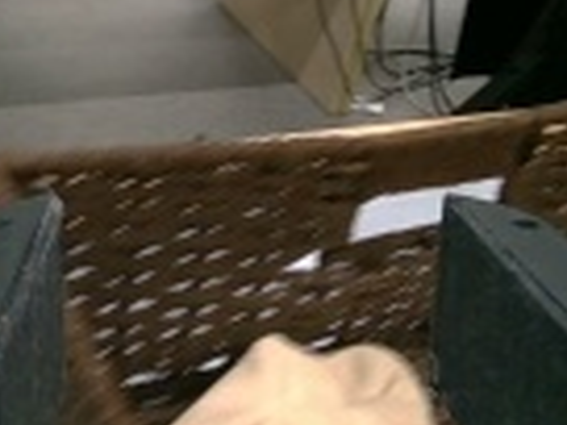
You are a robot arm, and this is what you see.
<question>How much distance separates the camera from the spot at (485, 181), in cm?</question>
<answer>It's about 39.8 cm away.</answer>
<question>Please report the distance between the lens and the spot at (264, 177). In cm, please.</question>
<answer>The depth is 32.9 cm.</answer>
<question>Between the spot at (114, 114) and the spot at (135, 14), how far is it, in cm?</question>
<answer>My estimate is 49.2 cm.</answer>
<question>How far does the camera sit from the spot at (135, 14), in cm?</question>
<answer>That's 218.3 cm.</answer>
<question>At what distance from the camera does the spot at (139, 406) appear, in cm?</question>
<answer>Depth: 35.7 cm.</answer>
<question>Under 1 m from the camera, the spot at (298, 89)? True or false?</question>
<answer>false</answer>
